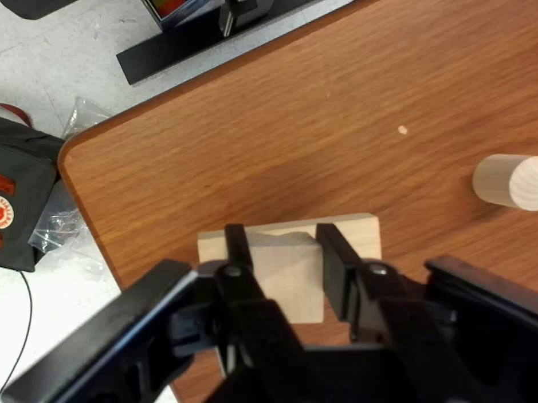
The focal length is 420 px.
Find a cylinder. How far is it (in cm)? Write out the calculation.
Position in the image: (516, 179)
Edge pixels: (516, 207), (519, 155)
Span in the image = sqrt((519 - 516)**2 + (207 - 155)**2) = 52 px
True span ~ 2.8 cm
Distance = focal length * true span / span in the image = 420 * 2.8 / 52 = 22.6 cm
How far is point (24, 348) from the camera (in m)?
1.022
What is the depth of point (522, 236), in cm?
26.7
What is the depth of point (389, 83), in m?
0.246
